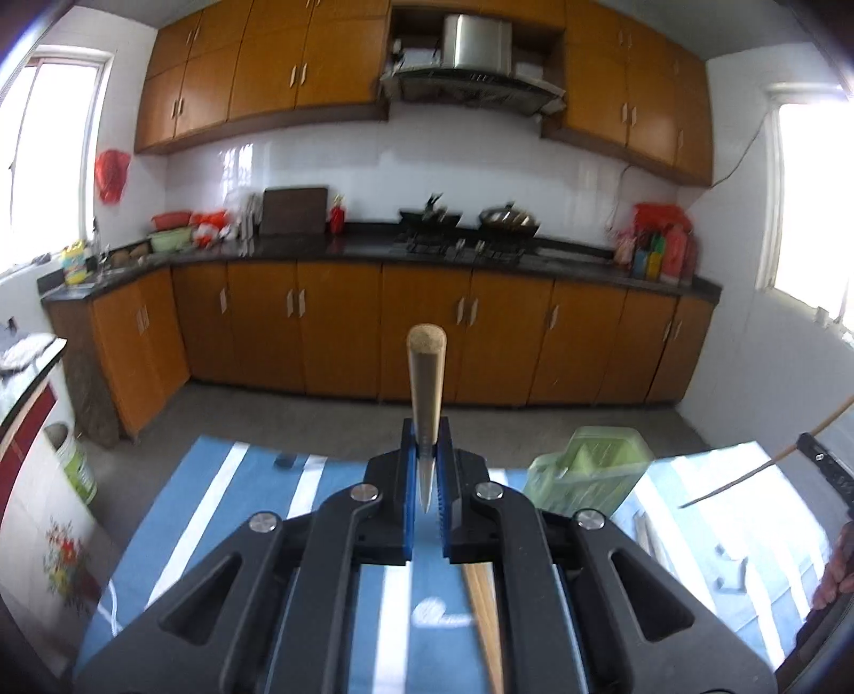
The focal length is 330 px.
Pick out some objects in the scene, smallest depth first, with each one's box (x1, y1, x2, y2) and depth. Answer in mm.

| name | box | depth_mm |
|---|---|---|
| green plastic basket | [524, 427, 653, 516] | 350 |
| red bottle | [661, 224, 689, 285] | 1420 |
| green plastic bowl | [148, 226, 193, 253] | 1509 |
| red plastic bag | [634, 203, 693, 233] | 1545 |
| red plastic bag | [190, 210, 230, 230] | 1653 |
| dark cutting board | [260, 187, 329, 236] | 1686 |
| red bottle | [330, 195, 346, 235] | 1696 |

